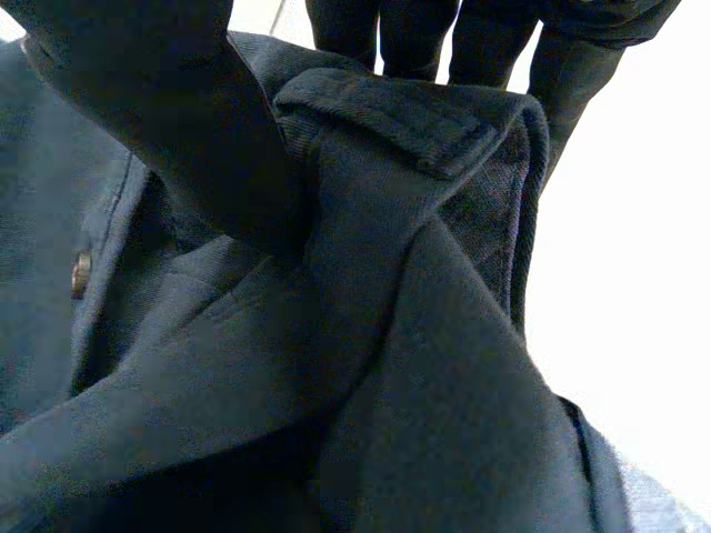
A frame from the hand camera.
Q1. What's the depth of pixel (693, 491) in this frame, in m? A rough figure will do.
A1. 0.46

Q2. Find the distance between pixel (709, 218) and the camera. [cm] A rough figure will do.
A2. 46

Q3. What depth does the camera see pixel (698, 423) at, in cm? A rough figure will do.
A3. 46

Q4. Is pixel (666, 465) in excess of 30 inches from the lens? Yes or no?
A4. No

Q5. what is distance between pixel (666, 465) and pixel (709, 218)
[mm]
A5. 271

